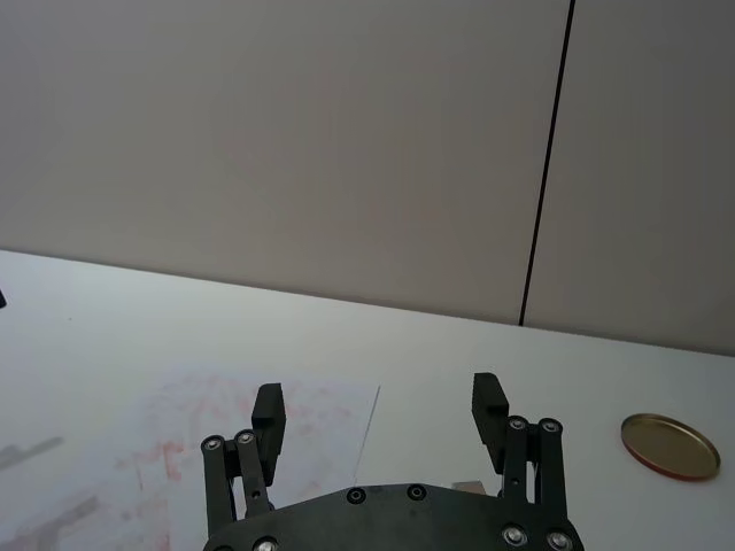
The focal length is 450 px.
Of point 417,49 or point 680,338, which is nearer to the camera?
point 417,49

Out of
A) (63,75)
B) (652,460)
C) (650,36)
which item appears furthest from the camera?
(63,75)

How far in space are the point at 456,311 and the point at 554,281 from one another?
115 mm

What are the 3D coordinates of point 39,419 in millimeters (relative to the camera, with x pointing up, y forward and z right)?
(-120, 375, -273)

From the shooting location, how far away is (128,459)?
33.8 centimetres

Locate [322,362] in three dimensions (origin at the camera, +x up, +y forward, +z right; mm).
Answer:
(-87, 458, -44)

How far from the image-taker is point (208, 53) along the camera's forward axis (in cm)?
49.7

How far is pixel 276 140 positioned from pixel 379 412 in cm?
32.3

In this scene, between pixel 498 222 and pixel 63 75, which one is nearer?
pixel 498 222

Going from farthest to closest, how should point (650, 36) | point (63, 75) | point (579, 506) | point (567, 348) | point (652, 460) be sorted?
1. point (63, 75)
2. point (567, 348)
3. point (650, 36)
4. point (652, 460)
5. point (579, 506)

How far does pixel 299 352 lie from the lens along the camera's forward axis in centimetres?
47.2

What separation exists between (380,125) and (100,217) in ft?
1.39

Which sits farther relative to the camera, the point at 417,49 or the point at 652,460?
the point at 417,49

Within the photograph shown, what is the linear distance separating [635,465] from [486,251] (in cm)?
24.8

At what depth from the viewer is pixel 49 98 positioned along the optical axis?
573 millimetres

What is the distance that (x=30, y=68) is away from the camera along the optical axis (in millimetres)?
563

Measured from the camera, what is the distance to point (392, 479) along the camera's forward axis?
0.33 meters

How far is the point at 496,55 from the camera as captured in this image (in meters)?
0.42

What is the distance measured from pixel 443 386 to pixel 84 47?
56.5 centimetres

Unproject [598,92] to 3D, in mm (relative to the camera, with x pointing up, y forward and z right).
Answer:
(170, 414, 215)

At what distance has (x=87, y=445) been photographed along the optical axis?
0.35 meters

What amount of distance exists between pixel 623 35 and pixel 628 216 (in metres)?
0.17

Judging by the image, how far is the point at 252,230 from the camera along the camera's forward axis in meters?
0.57
